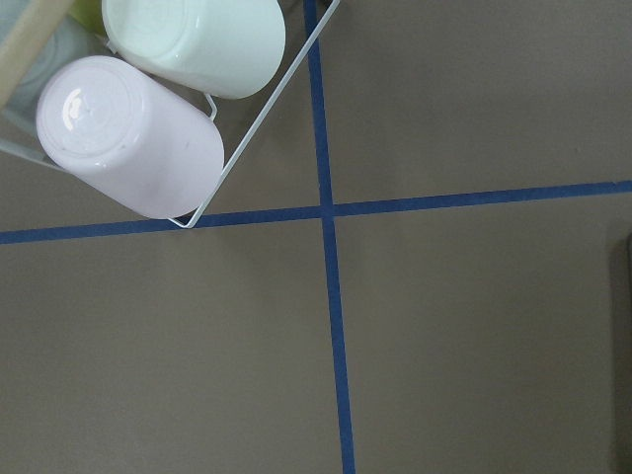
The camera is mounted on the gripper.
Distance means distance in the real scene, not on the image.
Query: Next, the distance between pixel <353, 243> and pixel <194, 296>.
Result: 13.5 cm
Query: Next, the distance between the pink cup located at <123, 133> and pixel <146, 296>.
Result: 19.5 cm
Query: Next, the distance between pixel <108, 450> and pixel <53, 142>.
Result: 27.1 cm
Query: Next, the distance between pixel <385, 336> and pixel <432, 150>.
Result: 15.4 cm
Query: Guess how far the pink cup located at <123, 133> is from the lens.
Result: 20.7 cm
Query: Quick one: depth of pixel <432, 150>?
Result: 37.1 cm
